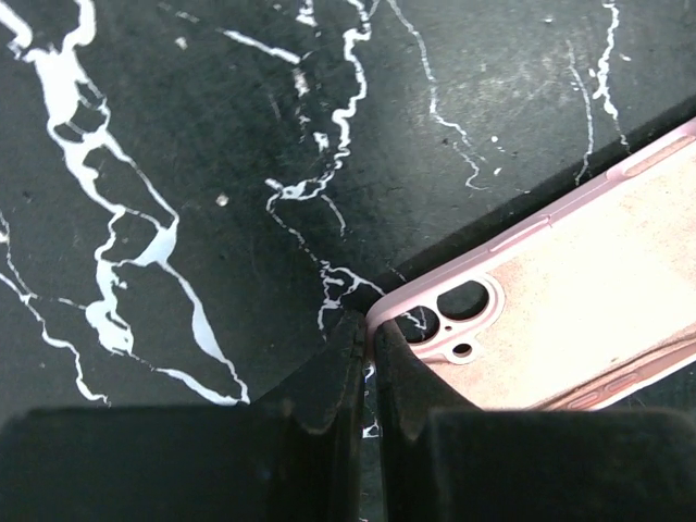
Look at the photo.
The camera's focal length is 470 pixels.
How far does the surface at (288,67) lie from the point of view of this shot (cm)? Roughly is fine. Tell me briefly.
The z-distance from the camera to the surface at (288,67) is 11 cm.
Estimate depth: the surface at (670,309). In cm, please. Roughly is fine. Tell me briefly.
The surface at (670,309) appears at a camera distance of 15 cm.
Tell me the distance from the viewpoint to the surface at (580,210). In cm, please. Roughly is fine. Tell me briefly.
The surface at (580,210) appears at a camera distance of 13 cm.
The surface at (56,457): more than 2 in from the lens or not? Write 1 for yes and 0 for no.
0
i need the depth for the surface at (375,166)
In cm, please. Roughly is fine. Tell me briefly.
The camera sees the surface at (375,166) at a depth of 13 cm.
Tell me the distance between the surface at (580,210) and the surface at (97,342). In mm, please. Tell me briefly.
Measured point to point, the surface at (580,210) and the surface at (97,342) are 152 mm apart.
